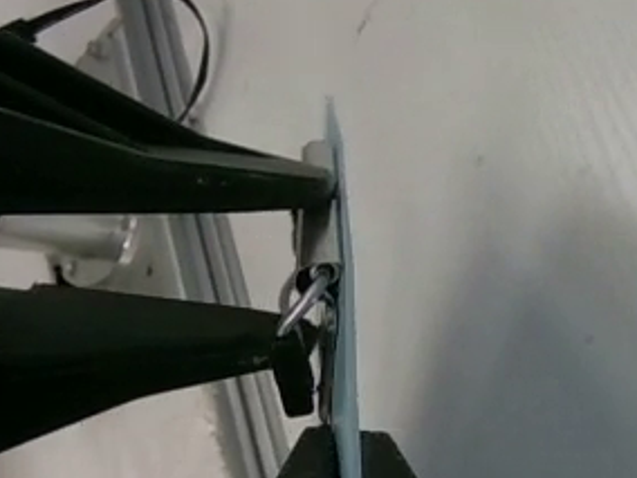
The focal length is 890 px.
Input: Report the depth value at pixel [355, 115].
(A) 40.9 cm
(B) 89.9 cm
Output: (A)
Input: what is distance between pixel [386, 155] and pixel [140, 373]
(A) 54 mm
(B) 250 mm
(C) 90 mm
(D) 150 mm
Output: (B)
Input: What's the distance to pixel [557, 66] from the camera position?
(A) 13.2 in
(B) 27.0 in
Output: (A)
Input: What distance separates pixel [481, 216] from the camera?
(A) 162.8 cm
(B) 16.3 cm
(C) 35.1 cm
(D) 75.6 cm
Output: (C)
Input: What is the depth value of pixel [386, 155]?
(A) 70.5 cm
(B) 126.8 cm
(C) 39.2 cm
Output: (C)
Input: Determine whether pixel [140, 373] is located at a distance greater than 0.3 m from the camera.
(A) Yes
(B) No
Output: (B)
